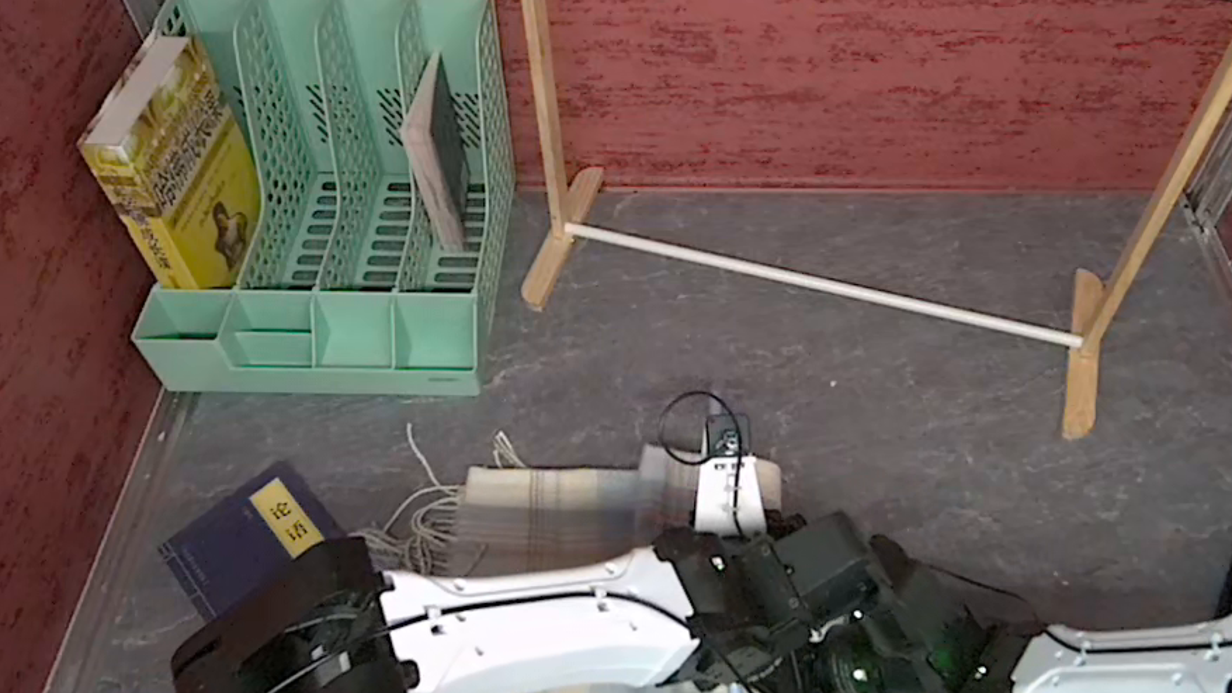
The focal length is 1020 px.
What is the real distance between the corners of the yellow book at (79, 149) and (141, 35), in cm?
14.6
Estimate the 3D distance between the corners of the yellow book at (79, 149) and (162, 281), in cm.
15.8
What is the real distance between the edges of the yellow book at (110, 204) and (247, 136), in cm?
17.0
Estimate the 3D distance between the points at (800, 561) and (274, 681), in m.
0.310
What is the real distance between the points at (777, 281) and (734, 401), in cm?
16.4
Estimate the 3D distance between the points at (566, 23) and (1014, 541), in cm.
69.3
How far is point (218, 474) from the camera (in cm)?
99.2
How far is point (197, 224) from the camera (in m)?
1.016
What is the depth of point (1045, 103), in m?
1.173
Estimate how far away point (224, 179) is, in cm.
106.3
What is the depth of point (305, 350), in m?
1.027
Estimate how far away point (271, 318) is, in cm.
105.2
